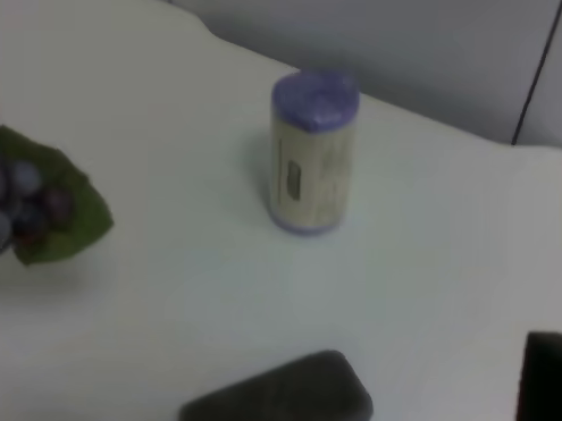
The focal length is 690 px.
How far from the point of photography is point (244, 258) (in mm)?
526

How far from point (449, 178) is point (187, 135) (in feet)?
0.754

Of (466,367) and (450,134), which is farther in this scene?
(450,134)

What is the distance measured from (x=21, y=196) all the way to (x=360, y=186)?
0.970 feet

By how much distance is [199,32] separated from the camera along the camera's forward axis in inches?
28.76

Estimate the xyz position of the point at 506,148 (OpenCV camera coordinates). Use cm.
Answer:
(20.0, -5.5, 61.8)

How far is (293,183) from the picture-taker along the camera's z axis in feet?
1.683

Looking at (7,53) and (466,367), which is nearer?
(466,367)

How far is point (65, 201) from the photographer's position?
15.18 inches

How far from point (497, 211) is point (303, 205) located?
6.44 inches

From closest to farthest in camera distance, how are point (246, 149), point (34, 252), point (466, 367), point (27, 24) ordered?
point (34, 252) → point (466, 367) → point (246, 149) → point (27, 24)

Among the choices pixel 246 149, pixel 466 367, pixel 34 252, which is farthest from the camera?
pixel 246 149

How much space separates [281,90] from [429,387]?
227mm

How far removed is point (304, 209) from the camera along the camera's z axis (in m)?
0.530

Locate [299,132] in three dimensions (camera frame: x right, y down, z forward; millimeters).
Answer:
(13, -54, 481)

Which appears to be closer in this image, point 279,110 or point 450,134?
point 279,110

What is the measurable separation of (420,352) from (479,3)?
0.990 ft

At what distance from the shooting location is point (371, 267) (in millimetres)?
523

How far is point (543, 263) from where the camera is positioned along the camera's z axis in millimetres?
528

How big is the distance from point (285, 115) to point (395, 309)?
0.520ft

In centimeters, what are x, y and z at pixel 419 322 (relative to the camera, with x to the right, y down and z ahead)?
(9.8, 8.0, 48.9)

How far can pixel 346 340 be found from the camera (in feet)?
1.566

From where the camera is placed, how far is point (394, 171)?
595mm
